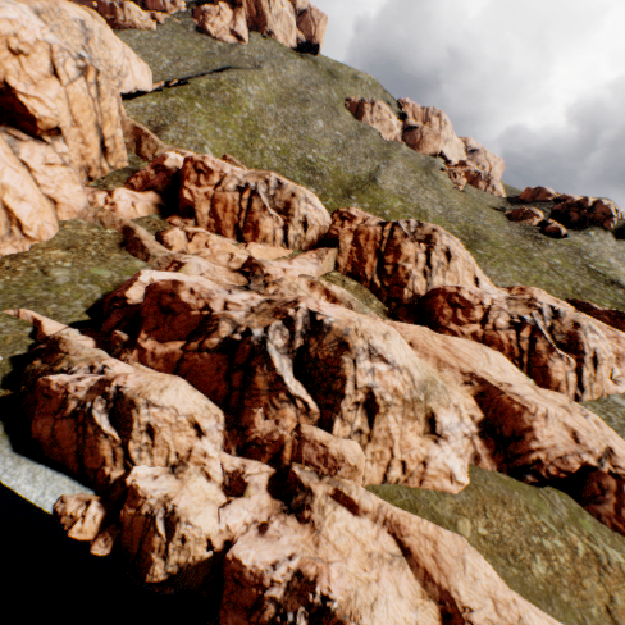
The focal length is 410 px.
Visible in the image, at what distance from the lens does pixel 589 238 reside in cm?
7411

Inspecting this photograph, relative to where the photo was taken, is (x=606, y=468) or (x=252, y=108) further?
(x=252, y=108)

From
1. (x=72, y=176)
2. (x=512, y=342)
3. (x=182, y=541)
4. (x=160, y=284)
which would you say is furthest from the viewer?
(x=72, y=176)

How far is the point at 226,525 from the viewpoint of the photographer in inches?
659

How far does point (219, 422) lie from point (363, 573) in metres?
9.28

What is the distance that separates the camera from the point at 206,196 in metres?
43.6

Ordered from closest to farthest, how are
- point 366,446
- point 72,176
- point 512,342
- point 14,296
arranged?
point 366,446
point 14,296
point 512,342
point 72,176

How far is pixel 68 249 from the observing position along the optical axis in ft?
110

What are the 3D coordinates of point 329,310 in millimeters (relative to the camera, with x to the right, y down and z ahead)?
(1007, -124, 24193)

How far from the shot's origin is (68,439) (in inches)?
718

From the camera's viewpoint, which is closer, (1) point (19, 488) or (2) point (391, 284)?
(1) point (19, 488)

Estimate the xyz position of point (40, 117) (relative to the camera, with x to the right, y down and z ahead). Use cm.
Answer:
(-2378, -1707, 3603)

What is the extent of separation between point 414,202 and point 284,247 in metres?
35.6

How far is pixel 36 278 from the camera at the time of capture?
95.3ft

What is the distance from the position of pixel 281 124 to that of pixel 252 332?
6814 centimetres

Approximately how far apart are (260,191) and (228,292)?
75.4 feet

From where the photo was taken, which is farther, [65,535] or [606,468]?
[606,468]

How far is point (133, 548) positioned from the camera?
1594 centimetres

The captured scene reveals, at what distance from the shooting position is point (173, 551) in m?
15.7

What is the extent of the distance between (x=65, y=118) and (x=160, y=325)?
27.9 meters

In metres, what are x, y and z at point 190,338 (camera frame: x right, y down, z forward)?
(-6.77, 1.44, 22.62)

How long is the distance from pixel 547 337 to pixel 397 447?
20.5 metres

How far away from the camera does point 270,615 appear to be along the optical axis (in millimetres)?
13929
